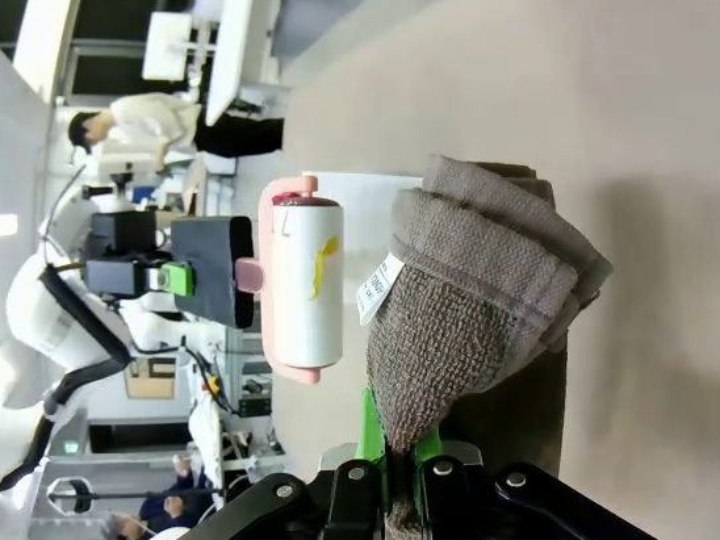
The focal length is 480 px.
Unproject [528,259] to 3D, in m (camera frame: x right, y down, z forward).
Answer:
(0.041, -0.003, 0.112)

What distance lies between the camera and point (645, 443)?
0.196 metres

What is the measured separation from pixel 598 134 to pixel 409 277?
6.91 inches

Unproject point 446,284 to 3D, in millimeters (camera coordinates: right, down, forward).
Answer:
(21, 4, 116)

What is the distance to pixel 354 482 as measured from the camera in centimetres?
9.5

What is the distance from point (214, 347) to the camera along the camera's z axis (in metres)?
1.979

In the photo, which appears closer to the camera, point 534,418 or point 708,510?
point 534,418

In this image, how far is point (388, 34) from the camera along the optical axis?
1.469 feet

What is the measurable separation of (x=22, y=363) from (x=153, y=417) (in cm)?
155.5

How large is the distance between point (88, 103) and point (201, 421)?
424.1 centimetres

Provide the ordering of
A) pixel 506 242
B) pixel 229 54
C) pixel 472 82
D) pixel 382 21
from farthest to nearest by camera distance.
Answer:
pixel 382 21 > pixel 229 54 > pixel 472 82 > pixel 506 242

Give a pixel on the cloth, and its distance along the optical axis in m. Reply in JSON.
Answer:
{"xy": [473, 304], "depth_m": 0.114}

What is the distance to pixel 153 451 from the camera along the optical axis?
4.446 meters

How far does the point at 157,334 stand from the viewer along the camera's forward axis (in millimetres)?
1920

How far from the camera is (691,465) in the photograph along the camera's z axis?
0.171 meters

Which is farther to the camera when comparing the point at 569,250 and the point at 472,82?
the point at 472,82

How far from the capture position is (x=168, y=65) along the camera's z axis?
3.883 m

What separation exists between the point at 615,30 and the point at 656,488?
240mm
